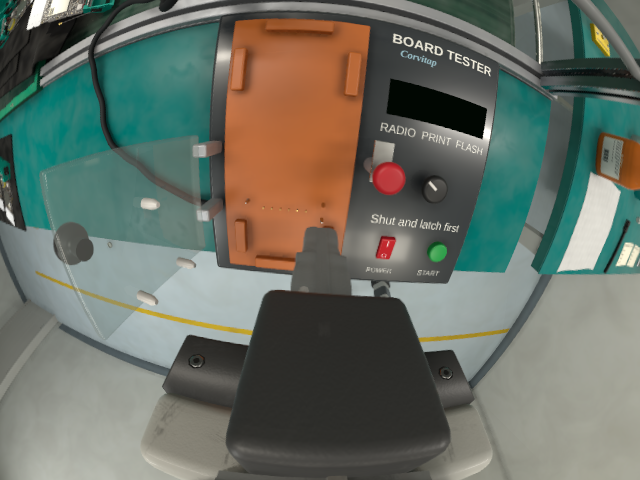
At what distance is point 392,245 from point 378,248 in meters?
0.013

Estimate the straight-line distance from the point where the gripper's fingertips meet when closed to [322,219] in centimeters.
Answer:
3.1

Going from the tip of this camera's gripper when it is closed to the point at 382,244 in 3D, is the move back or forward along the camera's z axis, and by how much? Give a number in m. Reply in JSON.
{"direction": "forward", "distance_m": 0.041}

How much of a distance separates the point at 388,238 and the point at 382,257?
21 mm

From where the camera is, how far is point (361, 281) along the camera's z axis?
121.5 centimetres

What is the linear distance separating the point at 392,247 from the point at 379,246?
12 millimetres

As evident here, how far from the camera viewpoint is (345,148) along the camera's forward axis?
17.5 centimetres

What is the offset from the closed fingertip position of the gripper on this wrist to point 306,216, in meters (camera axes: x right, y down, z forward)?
(-0.011, -0.018, 0.031)

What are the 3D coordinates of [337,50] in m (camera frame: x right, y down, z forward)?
(0.013, -0.139, 0.140)

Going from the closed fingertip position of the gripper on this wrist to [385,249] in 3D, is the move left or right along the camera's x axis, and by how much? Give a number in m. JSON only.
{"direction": "right", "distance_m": 0.059}

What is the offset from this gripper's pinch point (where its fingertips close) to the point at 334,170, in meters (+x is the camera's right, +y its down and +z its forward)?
(0.011, -0.053, 0.014)

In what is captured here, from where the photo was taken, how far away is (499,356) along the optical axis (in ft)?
4.971

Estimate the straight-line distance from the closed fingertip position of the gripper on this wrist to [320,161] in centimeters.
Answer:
6.0

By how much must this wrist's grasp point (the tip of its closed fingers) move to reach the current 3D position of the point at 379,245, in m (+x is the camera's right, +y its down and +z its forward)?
(0.053, 0.006, 0.044)

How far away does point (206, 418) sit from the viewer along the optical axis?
38mm

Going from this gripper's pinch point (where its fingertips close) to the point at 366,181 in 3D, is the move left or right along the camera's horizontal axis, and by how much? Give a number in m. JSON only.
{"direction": "right", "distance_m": 0.038}

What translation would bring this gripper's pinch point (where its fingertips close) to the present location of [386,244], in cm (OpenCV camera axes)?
(5.9, 0.5, 4.1)

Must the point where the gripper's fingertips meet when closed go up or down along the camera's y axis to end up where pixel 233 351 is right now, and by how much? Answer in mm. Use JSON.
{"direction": "down", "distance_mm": 31}

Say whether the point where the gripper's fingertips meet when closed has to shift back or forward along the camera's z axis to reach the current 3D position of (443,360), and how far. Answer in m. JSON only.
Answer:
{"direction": "back", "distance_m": 0.110}

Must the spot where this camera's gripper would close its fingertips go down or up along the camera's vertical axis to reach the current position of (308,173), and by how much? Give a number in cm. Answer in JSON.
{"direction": "up", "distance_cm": 5.0}
